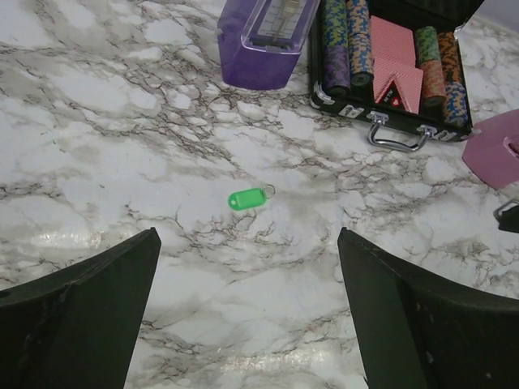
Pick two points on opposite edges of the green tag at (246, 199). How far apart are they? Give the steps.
Actual size ≈ 4.9 cm
Opposite edges: (229, 203), (266, 195)
Size in pixels = √((266 - 229)² + (203 - 195)²) = 38 px
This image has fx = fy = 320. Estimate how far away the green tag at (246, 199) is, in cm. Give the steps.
Distance = focal length × actual size / size in pixels = 320 × 4.9 / 38 = 41.3 cm
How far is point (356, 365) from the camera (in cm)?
39.1
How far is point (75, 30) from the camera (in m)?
0.367
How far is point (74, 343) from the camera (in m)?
0.083
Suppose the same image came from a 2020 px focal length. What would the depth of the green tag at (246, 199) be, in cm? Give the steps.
Distance = focal length × actual size / size in pixels = 2020 × 4.9 / 38 = 260.5 cm
